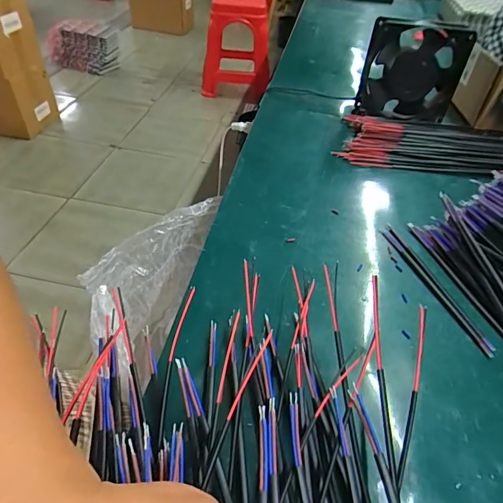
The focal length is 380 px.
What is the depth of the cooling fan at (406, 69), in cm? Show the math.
Opposite edges: (427, 21), (402, 120)
Actual size ≈ 13.9 cm
Apparent size = sqrt((427 - 402)^2 + (120 - 21)^2) = 102 px
Depth = focal length * actual size / apparent size = 380 * 13.9 / 102 = 51.8 cm
